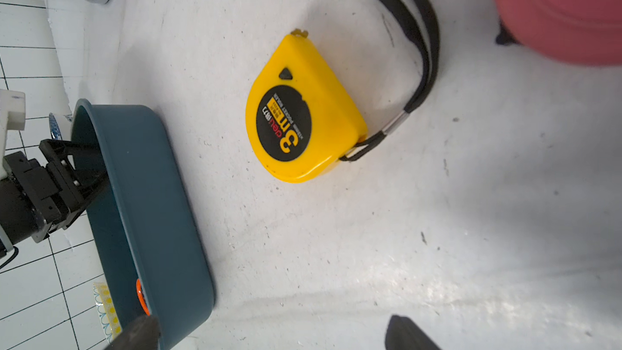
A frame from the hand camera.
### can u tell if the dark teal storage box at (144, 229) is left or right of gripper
Left

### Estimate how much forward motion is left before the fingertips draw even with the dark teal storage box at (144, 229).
Approx. 0.139 meters

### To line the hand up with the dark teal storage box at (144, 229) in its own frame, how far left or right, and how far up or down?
Left by 0.113 meters, down by 0.068 meters

